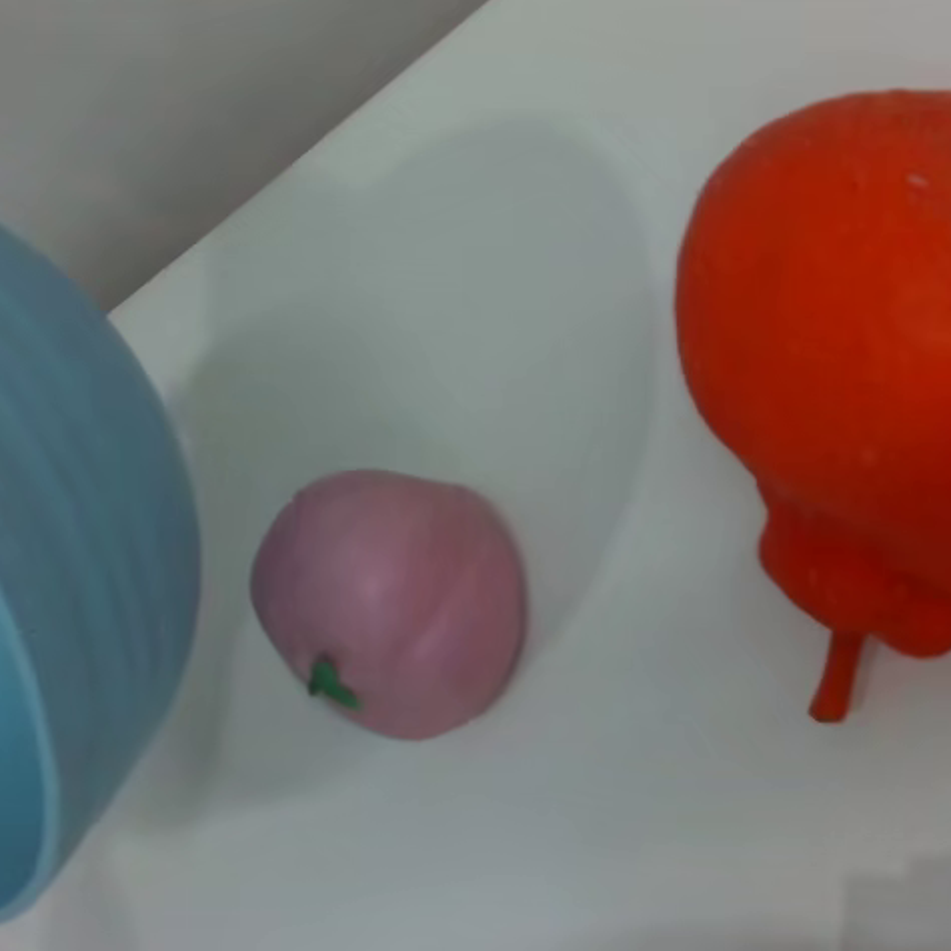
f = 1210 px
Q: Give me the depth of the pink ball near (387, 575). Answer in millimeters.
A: The camera is 255 mm from the pink ball near (387, 575).
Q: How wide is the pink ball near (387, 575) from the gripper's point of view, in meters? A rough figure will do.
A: Close to 0.06 m.
